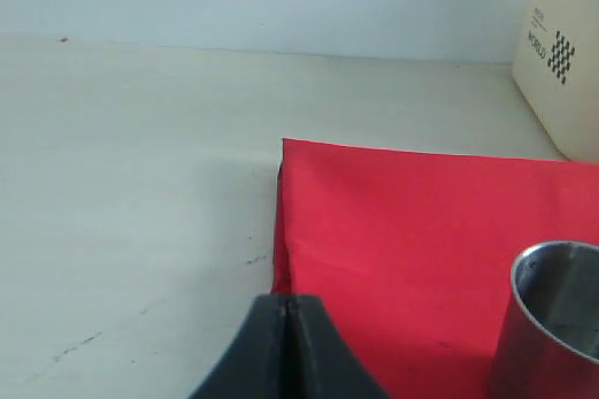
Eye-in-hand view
Query: To bring the cloth @ (405,239) into line with the stationary gripper, toward which side of the picture should it be moved?
1: left
2: right
Result: 1
Query: When the cup is moved to the cloth @ (405,239), is the motion up or down in the image?
1: down
2: up
Result: 2
Query: Where the cup is the reference, is the cloth @ (405,239) right or left of it in the photo?
1: left
2: right
Result: 1
Query: Would a robot that picked up the cup and carried it to the cloth @ (405,239) need to move it farther from the camera or closer to the camera?
1: farther
2: closer
Result: 1
